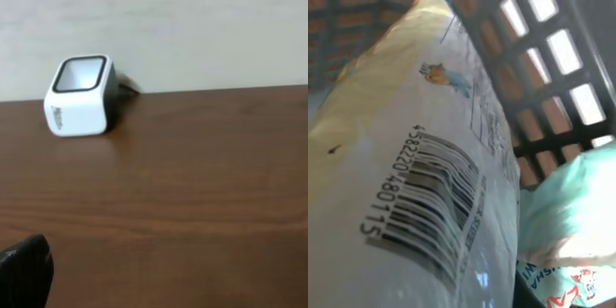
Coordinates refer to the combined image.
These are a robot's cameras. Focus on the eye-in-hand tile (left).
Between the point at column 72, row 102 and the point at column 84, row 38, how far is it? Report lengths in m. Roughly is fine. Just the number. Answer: 0.16
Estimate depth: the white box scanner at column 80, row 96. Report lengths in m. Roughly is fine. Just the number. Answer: 0.49
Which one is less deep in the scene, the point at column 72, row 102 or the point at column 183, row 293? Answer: point at column 183, row 293
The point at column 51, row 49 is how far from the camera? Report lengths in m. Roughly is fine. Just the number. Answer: 0.62
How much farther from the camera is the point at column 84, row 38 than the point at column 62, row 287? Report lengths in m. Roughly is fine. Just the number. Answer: 0.29
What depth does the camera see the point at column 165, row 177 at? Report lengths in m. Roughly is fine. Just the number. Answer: 0.41
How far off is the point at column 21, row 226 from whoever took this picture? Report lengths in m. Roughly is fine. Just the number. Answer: 0.38
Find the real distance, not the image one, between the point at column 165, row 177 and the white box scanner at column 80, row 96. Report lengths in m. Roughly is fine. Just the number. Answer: 0.17
